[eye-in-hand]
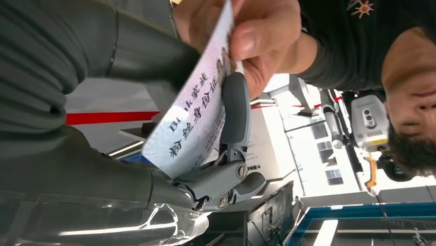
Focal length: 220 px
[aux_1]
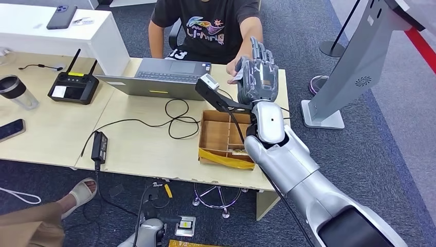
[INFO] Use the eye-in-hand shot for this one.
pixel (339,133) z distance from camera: 167 cm
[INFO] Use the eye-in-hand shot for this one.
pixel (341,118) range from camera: 169 cm
